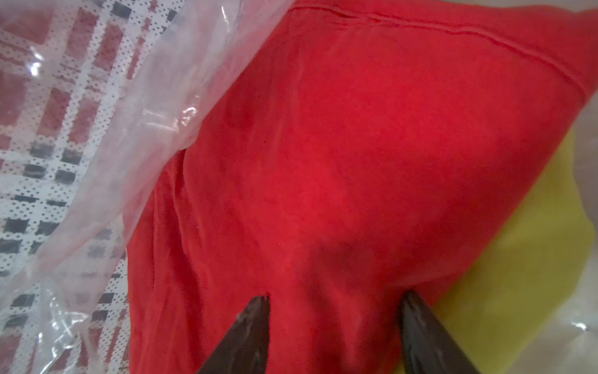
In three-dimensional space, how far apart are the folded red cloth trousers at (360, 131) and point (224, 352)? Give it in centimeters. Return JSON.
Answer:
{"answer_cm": 9.1}
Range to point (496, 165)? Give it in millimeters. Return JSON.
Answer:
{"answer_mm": 88}
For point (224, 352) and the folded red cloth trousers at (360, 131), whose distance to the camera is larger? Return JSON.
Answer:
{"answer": "folded red cloth trousers at (360, 131)"}
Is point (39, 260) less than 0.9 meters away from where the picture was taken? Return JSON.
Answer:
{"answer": true}
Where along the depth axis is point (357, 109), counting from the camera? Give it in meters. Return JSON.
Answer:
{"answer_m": 0.129}
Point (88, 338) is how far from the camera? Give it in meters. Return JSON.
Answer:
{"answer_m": 0.574}
